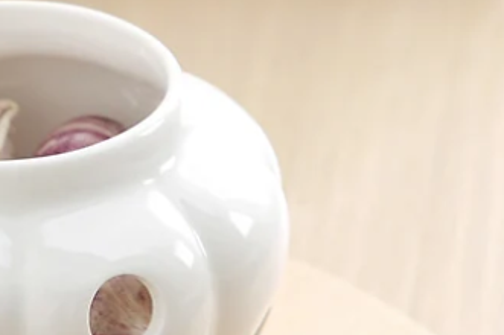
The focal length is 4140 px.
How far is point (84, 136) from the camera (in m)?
0.92
